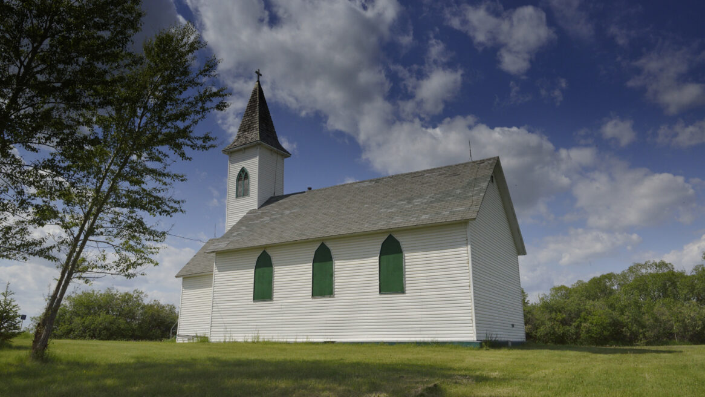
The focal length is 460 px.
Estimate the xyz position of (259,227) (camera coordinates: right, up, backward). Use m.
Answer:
(-5.01, -1.58, -24.66)

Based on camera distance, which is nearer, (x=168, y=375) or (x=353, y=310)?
(x=168, y=375)

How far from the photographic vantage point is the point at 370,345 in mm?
17844

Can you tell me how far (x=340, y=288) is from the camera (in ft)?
65.5

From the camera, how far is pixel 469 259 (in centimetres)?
1728

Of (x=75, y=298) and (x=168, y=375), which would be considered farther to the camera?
(x=75, y=298)

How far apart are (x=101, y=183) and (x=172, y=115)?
2.77 meters

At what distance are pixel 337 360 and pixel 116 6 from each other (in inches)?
427

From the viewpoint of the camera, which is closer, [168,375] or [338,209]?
[168,375]

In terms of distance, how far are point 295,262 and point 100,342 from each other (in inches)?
408

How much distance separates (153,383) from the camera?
313 inches

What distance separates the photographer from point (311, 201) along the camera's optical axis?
25703mm

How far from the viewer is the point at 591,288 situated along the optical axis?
65312mm

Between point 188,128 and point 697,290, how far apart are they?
2259 inches

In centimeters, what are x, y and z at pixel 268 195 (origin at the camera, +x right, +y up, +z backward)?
(-551, 22, -2980)

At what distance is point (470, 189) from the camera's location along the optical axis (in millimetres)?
19312

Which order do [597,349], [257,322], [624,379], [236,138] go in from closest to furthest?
[624,379]
[597,349]
[257,322]
[236,138]

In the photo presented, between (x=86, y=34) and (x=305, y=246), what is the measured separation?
1262 centimetres

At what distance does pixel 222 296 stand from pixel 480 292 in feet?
43.4

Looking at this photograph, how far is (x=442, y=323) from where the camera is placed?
1738cm

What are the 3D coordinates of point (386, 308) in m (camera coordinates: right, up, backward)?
(1.40, -4.48, -18.64)

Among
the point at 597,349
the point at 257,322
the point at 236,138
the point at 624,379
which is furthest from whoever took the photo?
the point at 236,138

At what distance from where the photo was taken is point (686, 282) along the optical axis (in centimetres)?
5150
